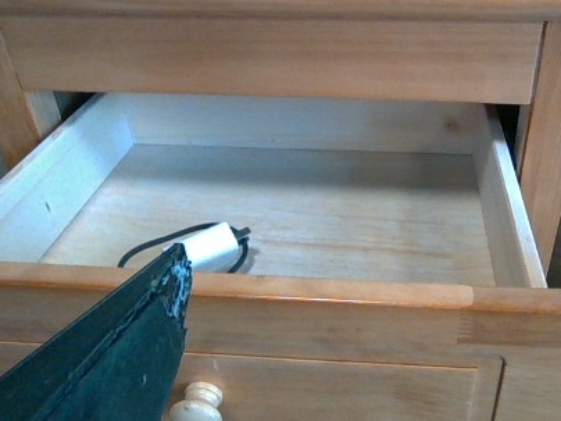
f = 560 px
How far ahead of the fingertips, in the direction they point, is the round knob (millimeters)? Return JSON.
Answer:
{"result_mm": 83}
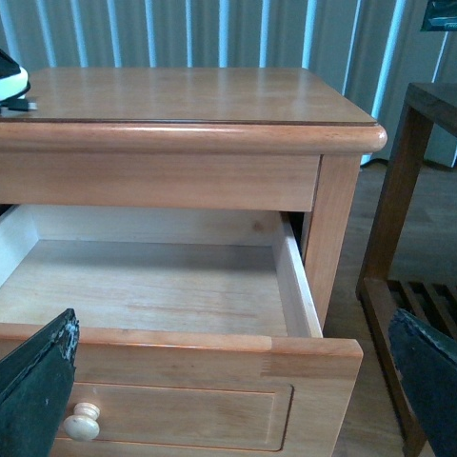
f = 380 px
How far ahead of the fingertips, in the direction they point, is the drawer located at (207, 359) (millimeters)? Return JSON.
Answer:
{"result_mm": 96}
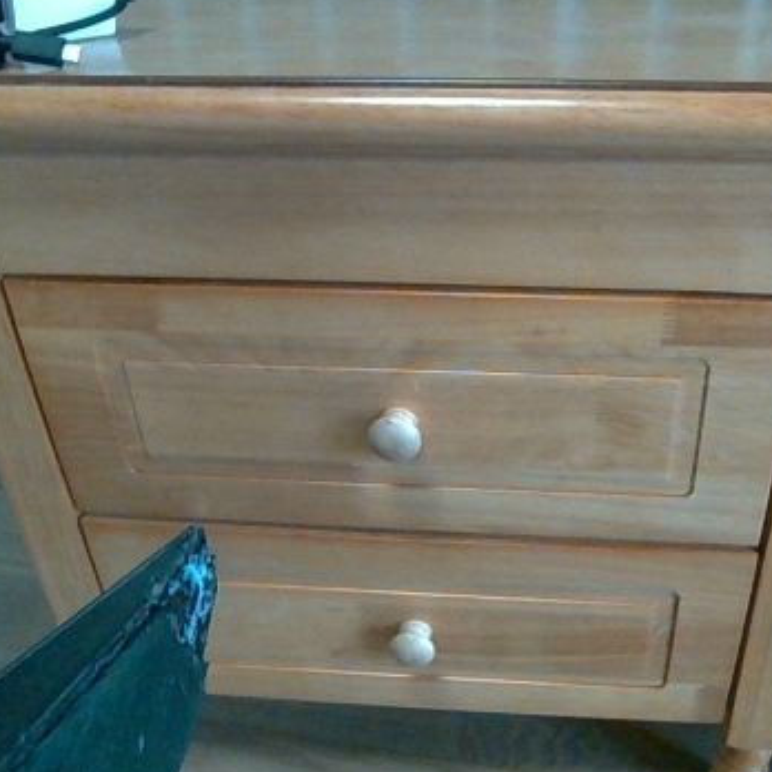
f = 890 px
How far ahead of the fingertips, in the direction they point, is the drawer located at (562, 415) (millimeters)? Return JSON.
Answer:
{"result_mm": 278}
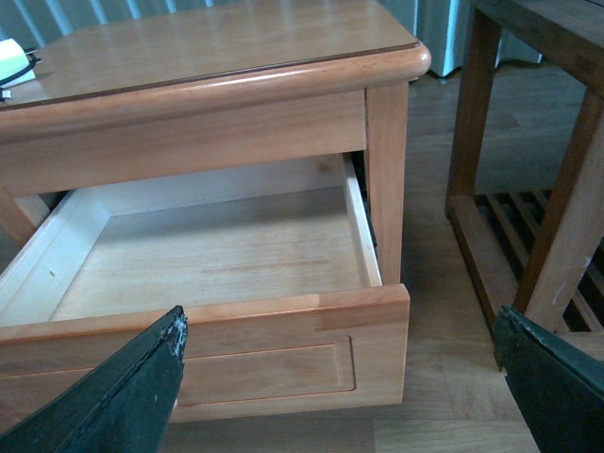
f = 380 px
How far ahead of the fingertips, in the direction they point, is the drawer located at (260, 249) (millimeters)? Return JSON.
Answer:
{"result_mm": 299}
